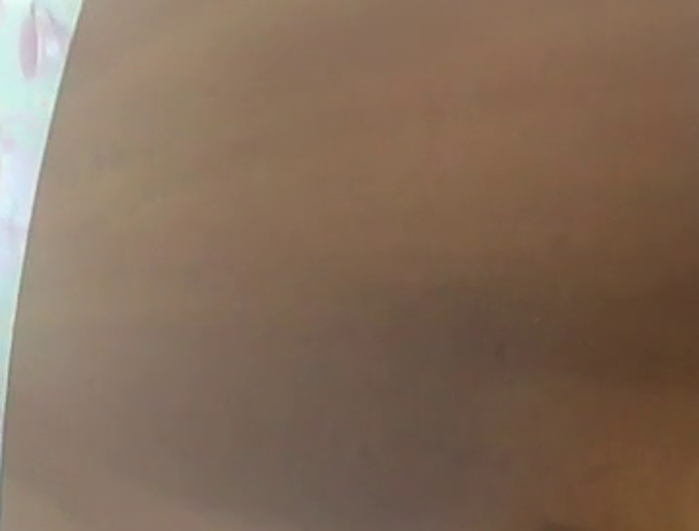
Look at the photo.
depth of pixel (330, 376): 28.7 cm.
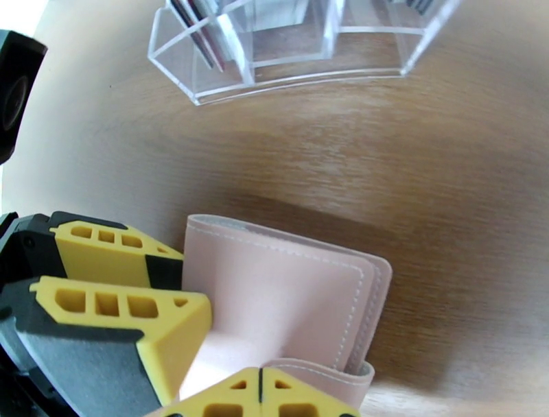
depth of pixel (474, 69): 7.0 cm.
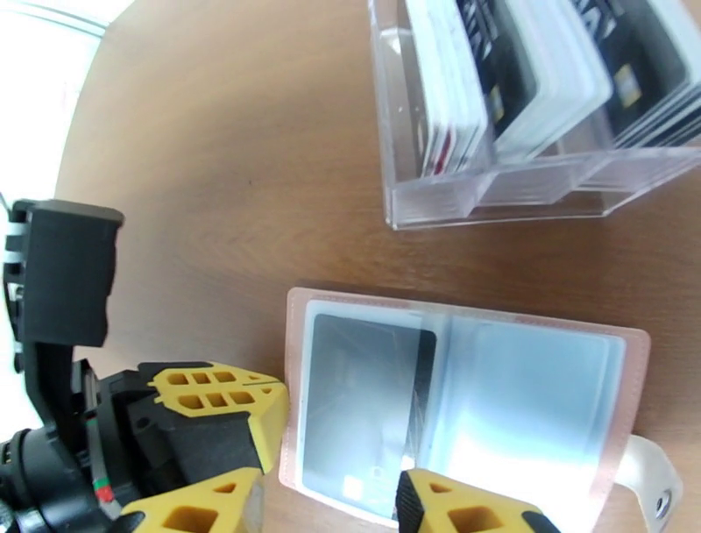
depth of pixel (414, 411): 14.5 cm.
